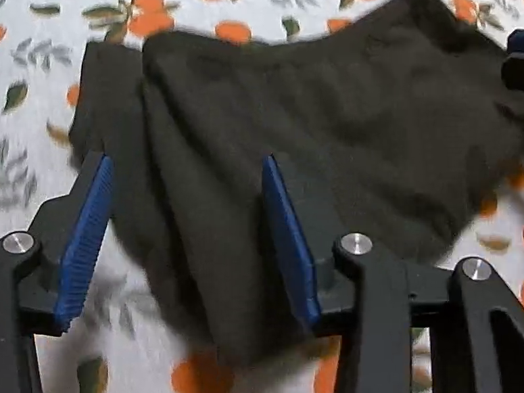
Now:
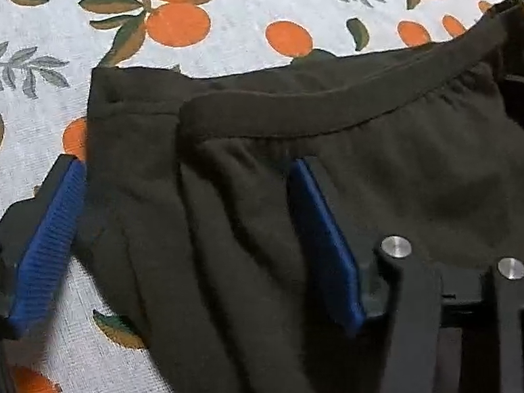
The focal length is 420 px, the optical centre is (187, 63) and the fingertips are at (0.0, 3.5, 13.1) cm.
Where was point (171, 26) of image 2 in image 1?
[145, 27]
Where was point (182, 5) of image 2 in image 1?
[155, 13]
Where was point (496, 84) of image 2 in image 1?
[396, 43]
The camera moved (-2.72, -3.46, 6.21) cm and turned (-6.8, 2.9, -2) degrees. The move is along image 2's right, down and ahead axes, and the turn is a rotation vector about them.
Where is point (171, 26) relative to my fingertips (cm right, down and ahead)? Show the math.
Same point in image 1: (145, 27)
Lens distortion: small
Without the rotation = (145, 27) rotated by (6.8, -2.9, 2) degrees = (125, -26)
Parallax in y = -26 − 26 = -52 px
Pixels from centre = -26 − 63 = -89 px
Depth = (focal length × move down − pixels from centre × move ahead) ÷ parallax = (420 × (-3.46) − (-89) × 6.21) ÷ (-52) = (-1453.2 − (-552.69)) ÷ (-52) = -900.51 ÷ (-52) = 17.3 cm
Right of the camera = (x − centre x) × depth ÷ focal length = (171 − 187) × 17.3 ÷ 420 = -0.7 cm
Down from the camera = (y − centre y) × depth ÷ focal length = (26 − 63) × 17.3 ÷ 420 = -1.5 cm
Offset = (right, down, depth) − fingertips = (-0.7, -1.5, 17.3) − (0.0, 3.5, 13.1) = (-0.7, -5.0, 4.2) cm
Between the fingers? no
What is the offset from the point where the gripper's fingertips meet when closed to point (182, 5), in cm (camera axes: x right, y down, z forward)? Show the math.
Same point in image 1: (155, 13)
Lens distortion: small
Without the rotation = (155, 13) rotated by (6.8, -2.9, 2) degrees = (135, -40)
Parallax in x = 135 − 182 = -47 px
Pixels from centre = 135 − 187 = -52 px
Depth = (focal length × move right − pixels from centre × move ahead) ÷ parallax = (420 × (-2.72) − (-52) × 6.21) ÷ (-47) = (-1142.4 − (-322.92)) ÷ (-47) = -819.48 ÷ (-47) = 17.4 cm
Right of the camera = (x − centre x) × depth ÷ focal length = (182 − 187) × 17.4 ÷ 420 = -0.2 cm
Down from the camera = (y − centre y) × depth ÷ focal length = (5 − 63) × 17.4 ÷ 420 = -2.4 cm
Offset = (right, down, depth) − fingertips = (-0.2, -2.4, 17.4) − (0.0, 3.5, 13.1) = (-0.2, -5.9, 4.3) cm
Between the fingers? no
